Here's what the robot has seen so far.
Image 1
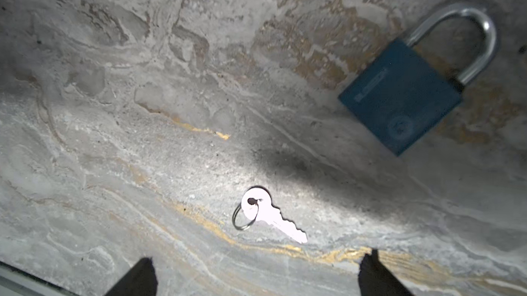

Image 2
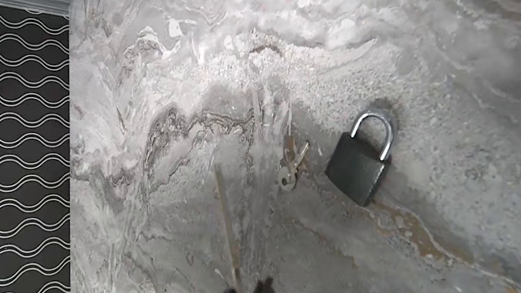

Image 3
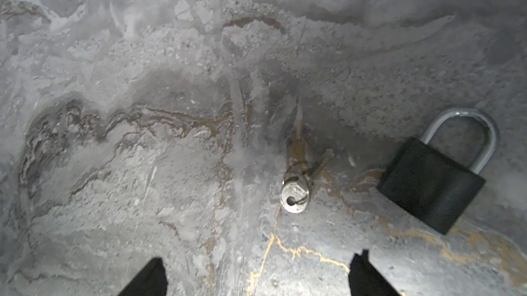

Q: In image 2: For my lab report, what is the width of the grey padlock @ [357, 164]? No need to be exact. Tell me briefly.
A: 3 cm
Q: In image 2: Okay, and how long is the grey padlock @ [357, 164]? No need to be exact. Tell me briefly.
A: It comes to about 5 cm.
